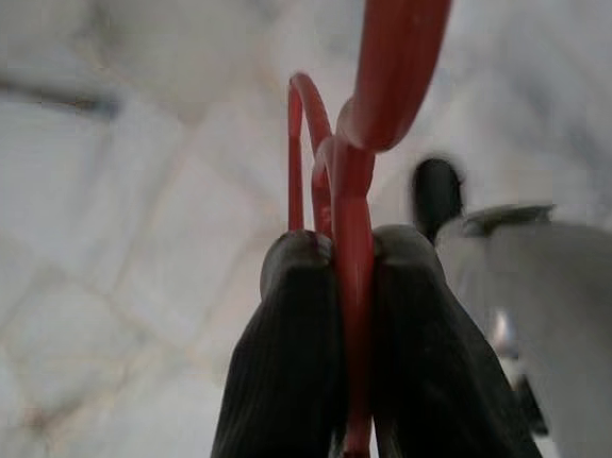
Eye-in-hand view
Q: Which is farther out, the spot at (457, 315) or the spot at (558, 57)?
A: the spot at (558, 57)
Q: Which is farther out, the spot at (401, 286) or the spot at (141, 205)?
A: the spot at (141, 205)
Q: Which is farther out, the spot at (89, 337) or the spot at (566, 171)?
A: the spot at (89, 337)
Q: Camera distance of the spot at (318, 57)?
A: 61.3 cm
Q: What distance is there between the spot at (457, 315) and the spot at (141, 205)?
A: 66.3 cm
Q: how far away is the spot at (89, 337) from the spot at (401, 286)
A: 73.8 cm
